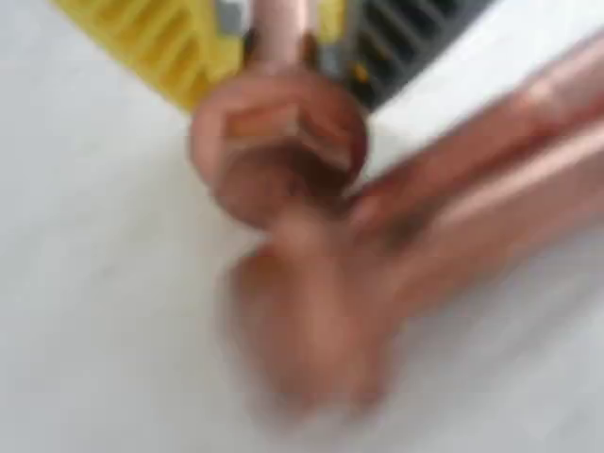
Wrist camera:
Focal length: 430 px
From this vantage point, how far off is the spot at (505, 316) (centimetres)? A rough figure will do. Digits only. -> 14
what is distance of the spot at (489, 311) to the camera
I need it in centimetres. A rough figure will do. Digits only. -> 14
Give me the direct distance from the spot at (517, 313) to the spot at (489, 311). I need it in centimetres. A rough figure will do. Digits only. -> 1
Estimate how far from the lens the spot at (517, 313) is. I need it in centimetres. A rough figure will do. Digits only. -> 14
